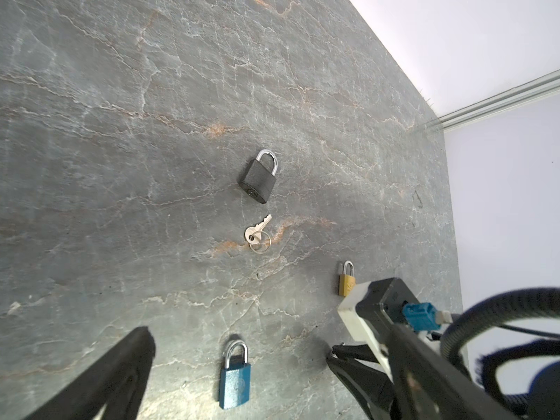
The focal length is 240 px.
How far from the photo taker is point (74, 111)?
0.476 ft

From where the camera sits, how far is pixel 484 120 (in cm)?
70.3

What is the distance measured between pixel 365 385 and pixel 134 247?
21.5cm

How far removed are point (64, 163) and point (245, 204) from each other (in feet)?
0.443

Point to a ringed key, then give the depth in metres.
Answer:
(257, 235), 0.226 metres

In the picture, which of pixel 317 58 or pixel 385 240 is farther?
pixel 385 240

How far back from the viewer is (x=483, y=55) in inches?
22.82

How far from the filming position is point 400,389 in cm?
9.0

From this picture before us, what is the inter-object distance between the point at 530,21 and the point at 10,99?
82.3cm

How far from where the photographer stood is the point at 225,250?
20.4 cm

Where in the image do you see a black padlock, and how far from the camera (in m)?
(258,176), 0.226 m

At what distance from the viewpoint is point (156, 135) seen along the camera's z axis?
17.8 centimetres

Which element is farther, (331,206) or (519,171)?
(519,171)

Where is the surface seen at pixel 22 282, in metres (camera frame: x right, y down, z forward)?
(-0.141, 0.037, 0.120)

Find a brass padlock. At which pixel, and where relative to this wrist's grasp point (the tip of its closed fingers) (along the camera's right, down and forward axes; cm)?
(346, 279), offset (8.7, 2.9, 20.1)

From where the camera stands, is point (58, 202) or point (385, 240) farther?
point (385, 240)

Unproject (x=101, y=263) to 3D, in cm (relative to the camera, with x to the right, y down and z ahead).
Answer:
(-11.5, 3.2, 14.4)

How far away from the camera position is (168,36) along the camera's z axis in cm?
19.6

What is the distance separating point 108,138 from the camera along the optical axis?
156 mm

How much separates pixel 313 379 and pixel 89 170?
268mm
